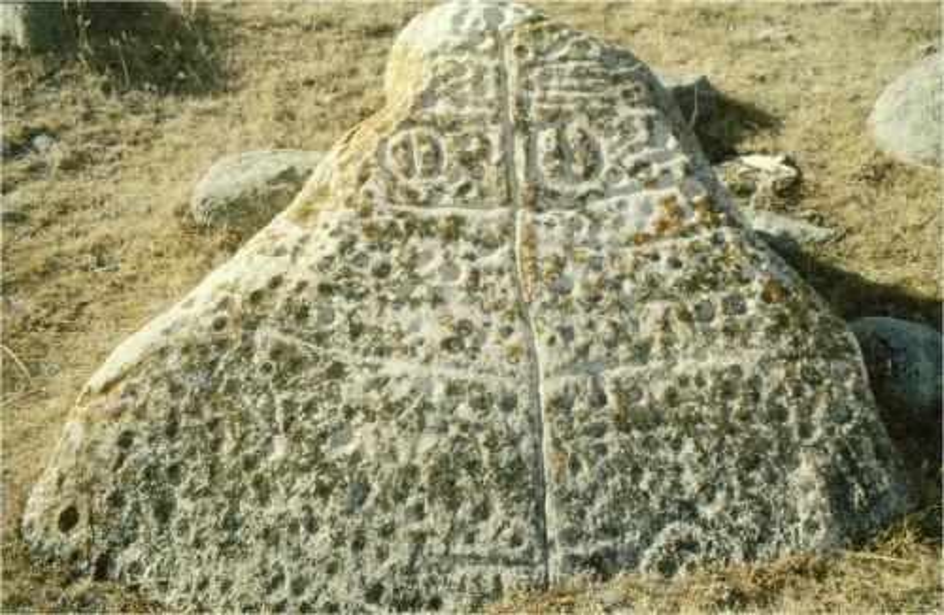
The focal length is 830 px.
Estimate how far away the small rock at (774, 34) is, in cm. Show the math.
Edges: (757, 34), (791, 34)
Real span ≈ 34.4 cm
Span in pixels = 791 - 757 = 34 px
Depth = focal length · real span / span in pixels = 830 · 34.4 / 34 = 839.8 cm
